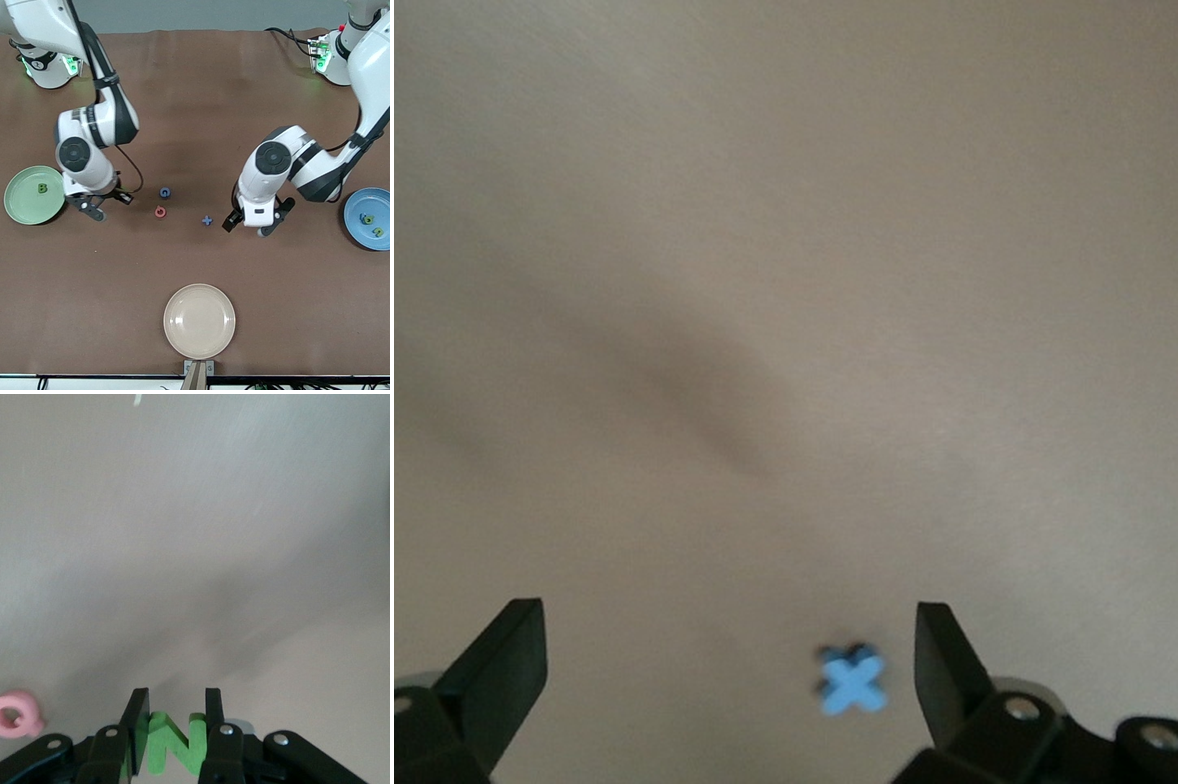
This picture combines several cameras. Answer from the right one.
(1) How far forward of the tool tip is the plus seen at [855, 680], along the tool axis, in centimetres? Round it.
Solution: approximately 8 centimetres
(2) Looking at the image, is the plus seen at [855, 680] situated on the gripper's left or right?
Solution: right
